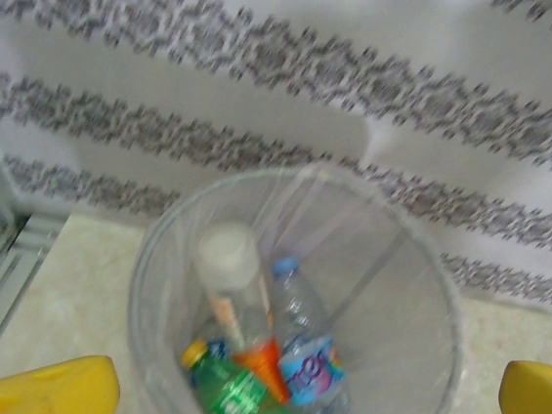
Would a leftward sideways sweep of the gripper, in the camera's view, be the direction that could clip the green bottle @ (244, 405)? Yes.
Zoomed in at the bottom of this image and scrolling up, which of the blue-labelled bottle @ (309, 363) or the white-capped bottle @ (234, 283) comes into view first? The blue-labelled bottle.
